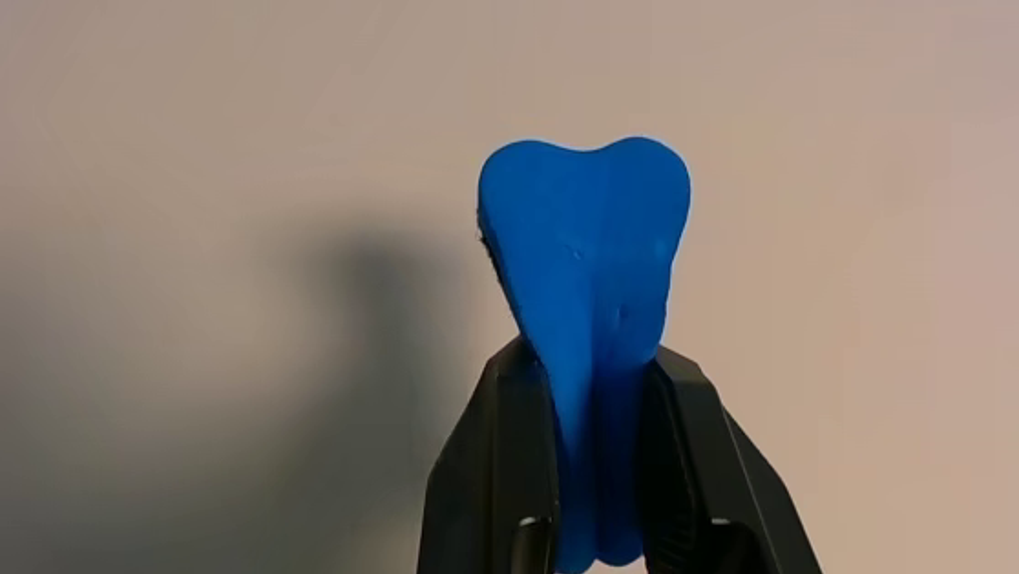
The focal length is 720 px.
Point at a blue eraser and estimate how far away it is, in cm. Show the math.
Pixel: (581, 227)
Opposite edges: (584, 150), (584, 569)
Size in the image = 569 - 150 = 419 px
True size ≈ 7.4 cm
Distance from the camera = focal length × true size / size in the image = 720 × 7.4 / 419 = 12.7 cm
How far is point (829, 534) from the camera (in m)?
0.224
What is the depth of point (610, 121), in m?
0.253
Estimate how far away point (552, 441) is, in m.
0.104
